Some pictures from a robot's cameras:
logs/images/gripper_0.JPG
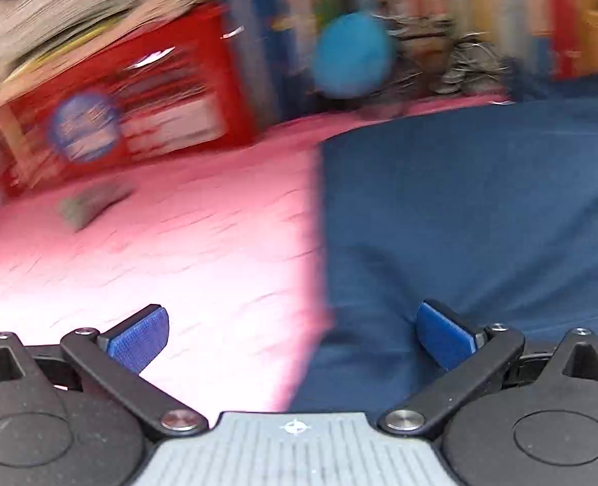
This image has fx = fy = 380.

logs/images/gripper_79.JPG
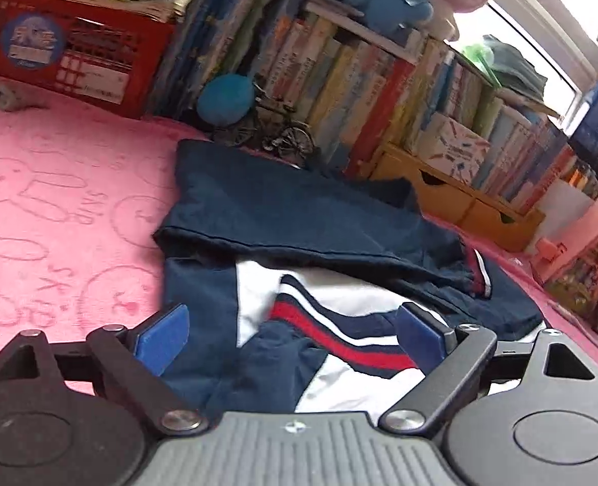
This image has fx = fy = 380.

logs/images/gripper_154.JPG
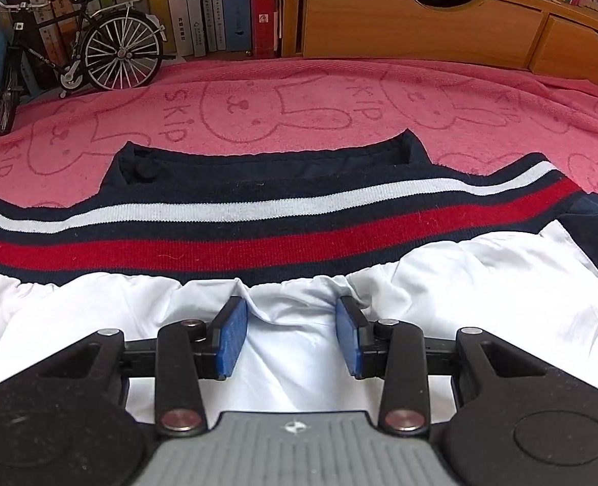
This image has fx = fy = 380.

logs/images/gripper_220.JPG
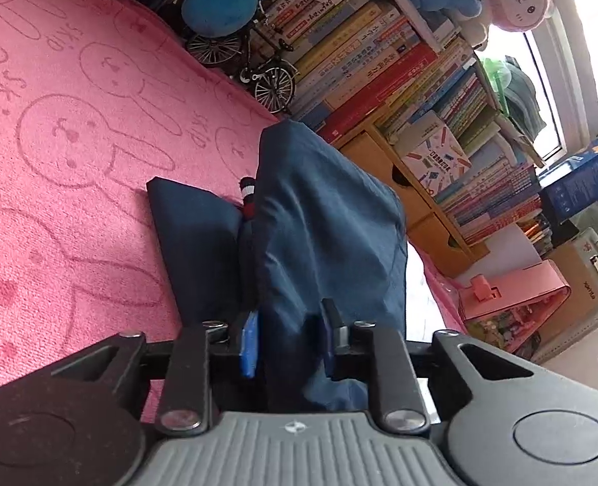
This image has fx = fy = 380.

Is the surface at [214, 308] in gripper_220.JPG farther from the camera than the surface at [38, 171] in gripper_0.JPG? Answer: No
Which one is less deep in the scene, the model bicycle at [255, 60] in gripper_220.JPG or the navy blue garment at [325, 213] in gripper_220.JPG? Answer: navy blue garment
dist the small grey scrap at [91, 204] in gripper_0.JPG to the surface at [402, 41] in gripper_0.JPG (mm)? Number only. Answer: 325
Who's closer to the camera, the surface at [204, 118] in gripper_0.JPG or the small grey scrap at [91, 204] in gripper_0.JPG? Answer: small grey scrap at [91, 204] in gripper_0.JPG
